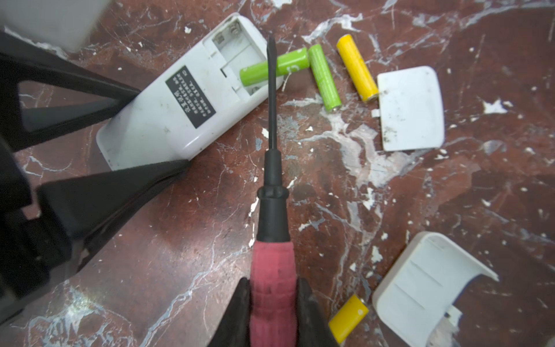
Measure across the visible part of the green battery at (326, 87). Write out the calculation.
Actual size ≈ 4.4 cm
Opposite edges: (312, 46), (335, 110)
Size in pixels = √((335 − 312)² + (110 − 46)²) = 68 px
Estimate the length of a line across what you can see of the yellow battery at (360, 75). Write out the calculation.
Actual size ≈ 4.4 cm
Opposite edges: (341, 37), (372, 99)
Size in pixels = √((372 − 341)² + (99 − 37)²) = 69 px
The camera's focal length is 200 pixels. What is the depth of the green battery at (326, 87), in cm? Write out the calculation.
Depth = focal length × actual size ÷ size in pixels = 200 × 4.4 ÷ 68 = 12.9 cm
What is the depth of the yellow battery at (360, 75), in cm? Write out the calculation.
Depth = focal length × actual size ÷ size in pixels = 200 × 4.4 ÷ 69 = 12.8 cm
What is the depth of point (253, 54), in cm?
13.5
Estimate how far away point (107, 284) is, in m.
0.145
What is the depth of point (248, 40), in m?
0.135
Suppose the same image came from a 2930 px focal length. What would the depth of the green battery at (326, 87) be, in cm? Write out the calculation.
Depth = focal length × actual size ÷ size in pixels = 2930 × 4.4 ÷ 68 = 189.6 cm
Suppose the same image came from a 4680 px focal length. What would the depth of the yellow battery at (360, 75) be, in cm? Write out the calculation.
Depth = focal length × actual size ÷ size in pixels = 4680 × 4.4 ÷ 69 = 298.4 cm
